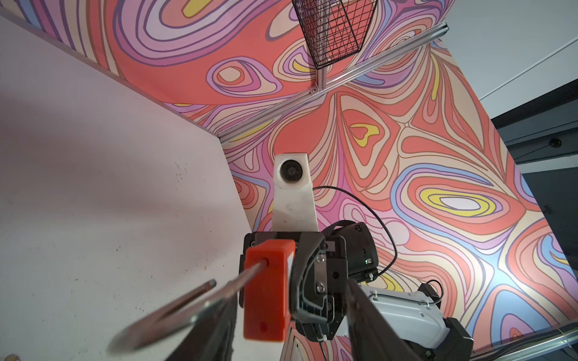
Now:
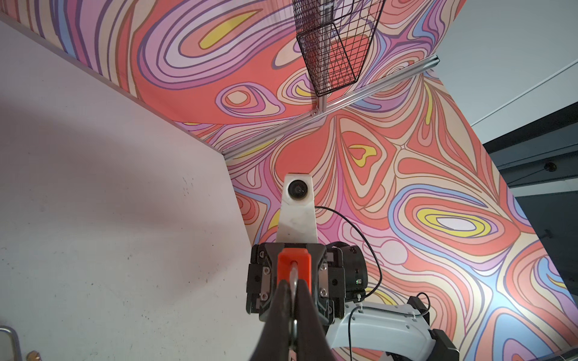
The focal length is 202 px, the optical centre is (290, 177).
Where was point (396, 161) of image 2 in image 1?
[399, 140]
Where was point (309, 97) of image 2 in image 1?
[307, 73]
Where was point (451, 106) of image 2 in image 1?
[459, 79]
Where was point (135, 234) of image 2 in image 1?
[124, 224]
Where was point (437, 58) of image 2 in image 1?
[446, 25]
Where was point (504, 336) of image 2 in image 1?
[503, 311]
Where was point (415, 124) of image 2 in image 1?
[421, 100]
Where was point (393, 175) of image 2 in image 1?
[396, 155]
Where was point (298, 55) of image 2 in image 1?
[295, 24]
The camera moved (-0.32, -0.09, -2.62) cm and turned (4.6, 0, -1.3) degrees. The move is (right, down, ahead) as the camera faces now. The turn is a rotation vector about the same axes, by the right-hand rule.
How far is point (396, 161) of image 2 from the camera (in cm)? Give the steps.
Same point in image 1: (399, 140)
Lens distortion: small
Without the rotation = (399, 140) rotated by (-4.6, 0, 1.3) degrees = (398, 159)
Parallax in x = 398 − 396 = 2 px, too small to triangulate
Depth ≈ 78.6 cm
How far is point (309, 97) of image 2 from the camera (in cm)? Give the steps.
Same point in image 1: (307, 73)
Lens distortion: small, but non-square pixels can throw off triangulation
Depth ≈ 76.9 cm
